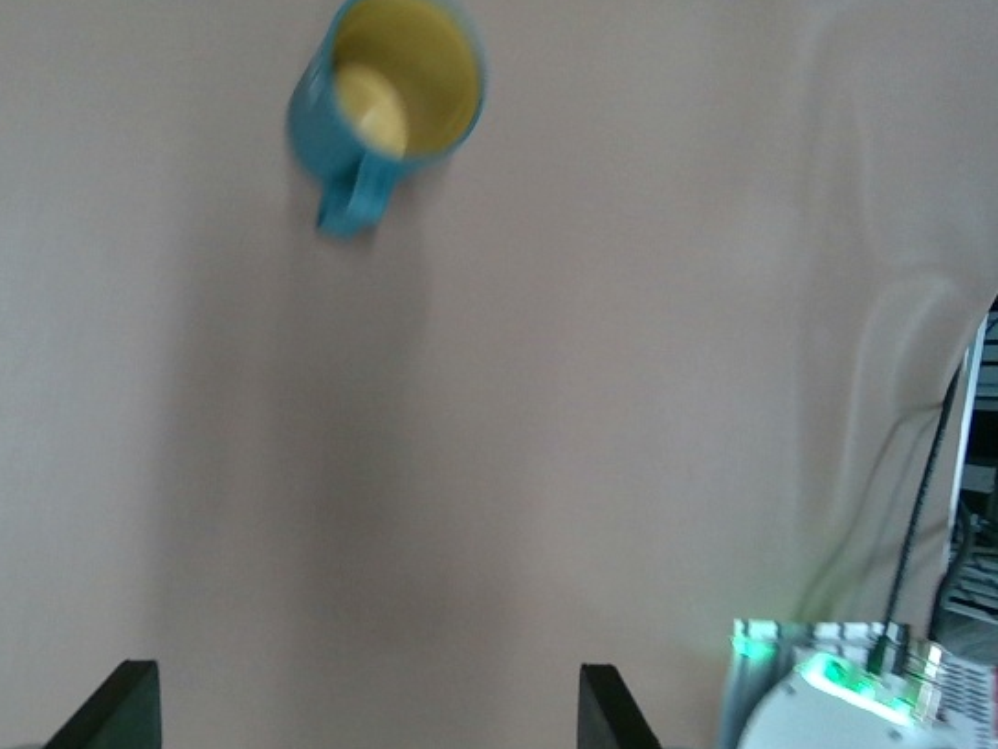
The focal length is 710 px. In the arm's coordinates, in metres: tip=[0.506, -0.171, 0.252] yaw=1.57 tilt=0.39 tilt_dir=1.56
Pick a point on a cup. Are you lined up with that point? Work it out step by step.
Cup: at (384, 100)
Spot straight below the gripper: (228, 483)
Offset right in the image ~ 0.094 m
Offset up in the image ~ 0.215 m
Image right, in the arm's axes = (cos(yaw), sin(yaw)) = (cos(1.57), sin(1.57)) = (0.001, 1.000)
Image up, in the arm's axes = (-sin(yaw), cos(yaw)) = (-1.000, 0.001)
Move = offset right * image right + offset up * image up = 0.094 * (0.001, 1.000) + 0.215 * (-1.000, 0.001) = (-0.215, 0.094) m
Target = tip + move = (0.506, -0.171) + (-0.215, 0.094) = (0.291, -0.077) m
Length of the move = sqrt((-0.215)**2 + 0.094**2) = 0.235 m
Lined up (within 0.02 m)? 0.235 >= 0.02, so no
